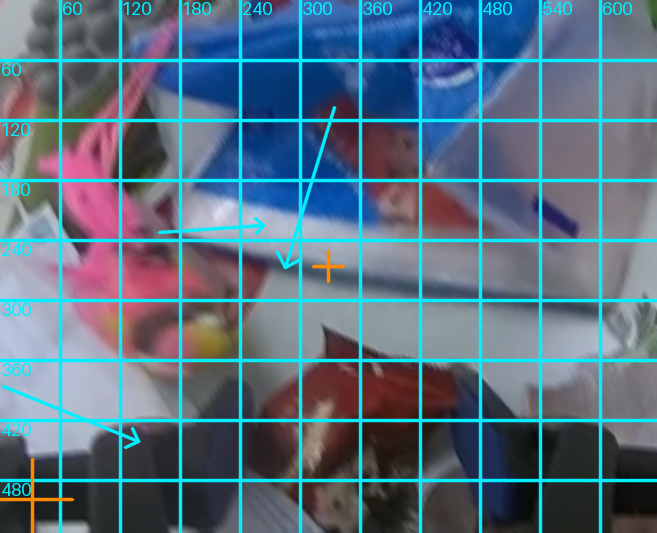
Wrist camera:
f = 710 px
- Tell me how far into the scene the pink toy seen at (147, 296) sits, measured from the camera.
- Estimated at 17.2 cm.
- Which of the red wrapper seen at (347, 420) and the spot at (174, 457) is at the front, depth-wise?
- Looks like the spot at (174, 457).
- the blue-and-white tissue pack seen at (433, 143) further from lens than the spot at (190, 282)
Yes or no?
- no
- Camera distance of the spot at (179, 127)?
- About 22.9 cm.
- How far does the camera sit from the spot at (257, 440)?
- It's roughly 14.9 cm from the lens.
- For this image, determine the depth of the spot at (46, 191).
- Close to 25.4 cm.
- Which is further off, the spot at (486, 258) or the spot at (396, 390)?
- That would be the spot at (486, 258).
